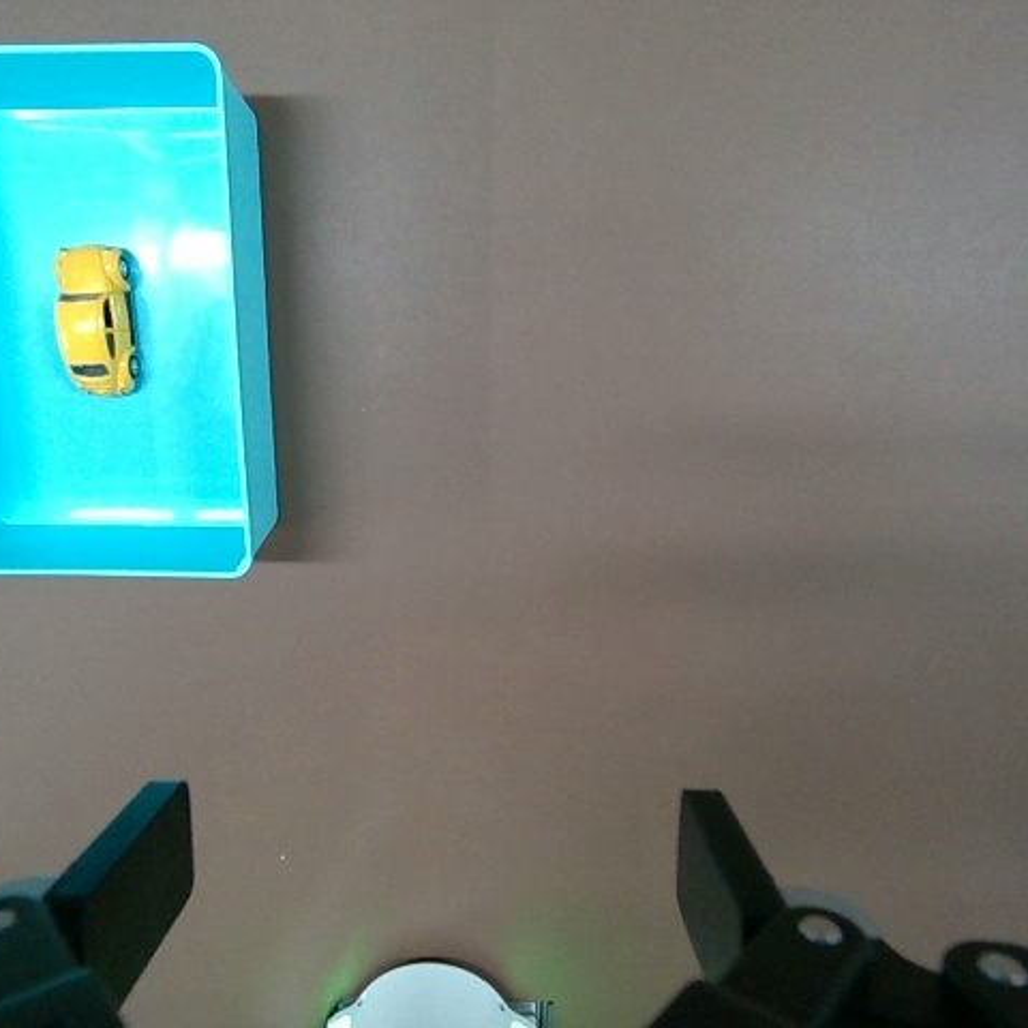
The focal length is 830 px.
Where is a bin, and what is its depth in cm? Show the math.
Location: (247, 324)
Opposite edges: (32, 46), (61, 574)
Size in pixels = √((61 − 32)² + (574 − 46)²) = 529 px
Actual size ≈ 32.3 cm
Distance = focal length × actual size ÷ size in pixels = 830 × 32.3 ÷ 529 = 50.7 cm
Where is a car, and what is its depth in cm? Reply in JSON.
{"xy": [97, 324], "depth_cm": 57.3}
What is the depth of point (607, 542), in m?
0.639
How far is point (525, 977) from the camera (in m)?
0.732
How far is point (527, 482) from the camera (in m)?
0.629
